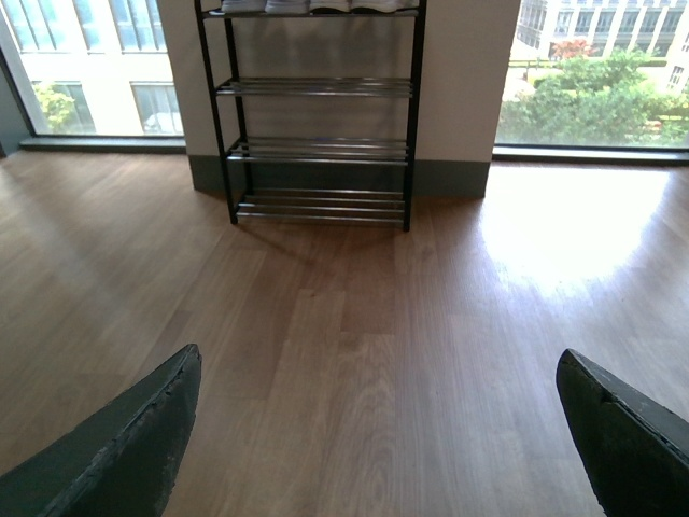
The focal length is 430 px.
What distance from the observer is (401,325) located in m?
0.867

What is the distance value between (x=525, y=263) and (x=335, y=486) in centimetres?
69.9

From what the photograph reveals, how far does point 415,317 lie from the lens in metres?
0.888

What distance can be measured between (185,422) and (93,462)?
0.086 ft

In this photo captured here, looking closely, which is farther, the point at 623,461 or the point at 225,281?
the point at 225,281

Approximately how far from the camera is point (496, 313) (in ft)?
2.914

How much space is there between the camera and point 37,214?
128.6cm

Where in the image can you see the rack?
(323,87)

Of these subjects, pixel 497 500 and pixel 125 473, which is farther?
pixel 497 500

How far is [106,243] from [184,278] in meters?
0.308

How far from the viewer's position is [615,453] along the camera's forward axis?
8.0cm

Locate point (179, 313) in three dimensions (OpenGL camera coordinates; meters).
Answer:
(-0.352, -0.107, -0.908)

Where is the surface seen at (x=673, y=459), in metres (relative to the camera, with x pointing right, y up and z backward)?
(0.052, -0.031, -0.068)

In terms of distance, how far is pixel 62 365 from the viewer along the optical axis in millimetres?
795

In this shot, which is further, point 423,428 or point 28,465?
point 423,428

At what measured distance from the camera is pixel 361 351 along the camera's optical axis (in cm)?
81.2

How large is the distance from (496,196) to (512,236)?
0.236 metres

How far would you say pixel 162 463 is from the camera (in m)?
0.082
